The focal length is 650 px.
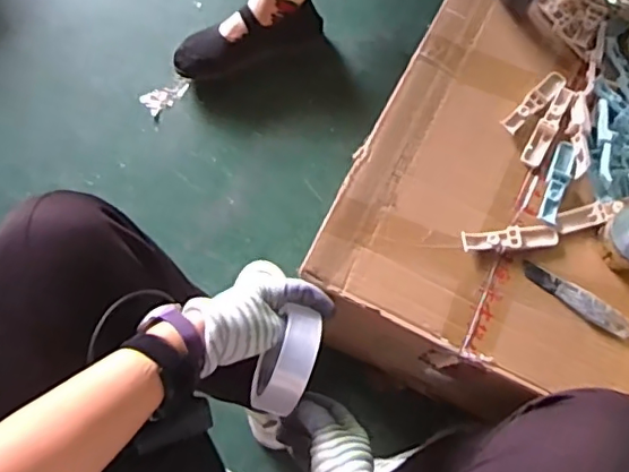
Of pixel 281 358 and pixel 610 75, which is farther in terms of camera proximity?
pixel 610 75

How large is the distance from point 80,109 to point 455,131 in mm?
620

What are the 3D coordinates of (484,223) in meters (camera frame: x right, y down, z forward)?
(0.175, -0.013, 0.660)

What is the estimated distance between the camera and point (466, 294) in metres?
0.64

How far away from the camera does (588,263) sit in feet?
2.13

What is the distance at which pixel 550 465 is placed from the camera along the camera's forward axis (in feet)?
1.62

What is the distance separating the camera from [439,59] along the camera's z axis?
27.87 inches

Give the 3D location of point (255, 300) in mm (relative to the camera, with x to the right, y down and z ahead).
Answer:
(-52, 57, 576)

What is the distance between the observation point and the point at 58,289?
21.16 inches

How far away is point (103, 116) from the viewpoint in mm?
1024

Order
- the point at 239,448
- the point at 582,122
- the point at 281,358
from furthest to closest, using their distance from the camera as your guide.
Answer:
1. the point at 239,448
2. the point at 582,122
3. the point at 281,358

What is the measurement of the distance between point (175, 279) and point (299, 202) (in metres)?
0.39

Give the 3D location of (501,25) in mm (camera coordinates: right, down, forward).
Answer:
(210, -236, 721)

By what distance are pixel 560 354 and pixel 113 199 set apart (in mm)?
675

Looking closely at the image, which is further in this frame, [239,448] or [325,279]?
[239,448]

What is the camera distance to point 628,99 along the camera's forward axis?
0.69 metres

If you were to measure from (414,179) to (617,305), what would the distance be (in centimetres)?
24.1

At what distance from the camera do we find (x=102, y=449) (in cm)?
47.3

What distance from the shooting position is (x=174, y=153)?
101.6 centimetres

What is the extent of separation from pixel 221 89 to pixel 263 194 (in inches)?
6.99

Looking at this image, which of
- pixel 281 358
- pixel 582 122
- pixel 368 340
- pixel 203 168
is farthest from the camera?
pixel 203 168

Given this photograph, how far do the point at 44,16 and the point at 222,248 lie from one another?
0.47 metres

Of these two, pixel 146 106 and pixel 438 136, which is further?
pixel 146 106
